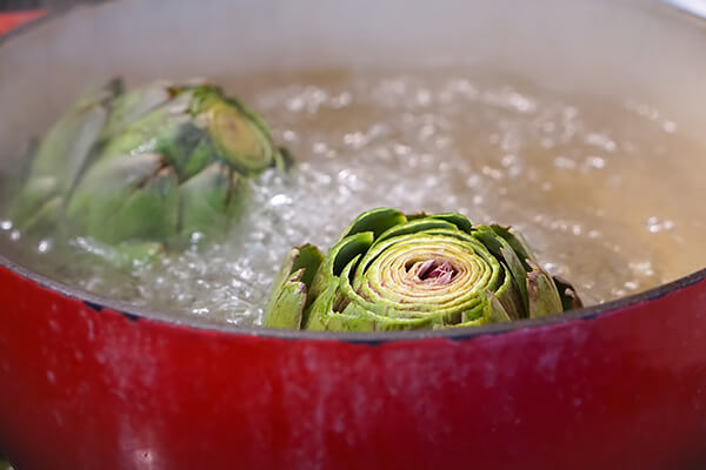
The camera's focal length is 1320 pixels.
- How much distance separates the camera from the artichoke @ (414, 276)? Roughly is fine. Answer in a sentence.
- The picture puts the artichoke @ (414, 276) at a depth of 0.42 m.
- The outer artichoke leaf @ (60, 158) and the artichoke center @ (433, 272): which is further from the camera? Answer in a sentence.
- Of the outer artichoke leaf @ (60, 158) and the artichoke center @ (433, 272), the one farther from the camera is the outer artichoke leaf.
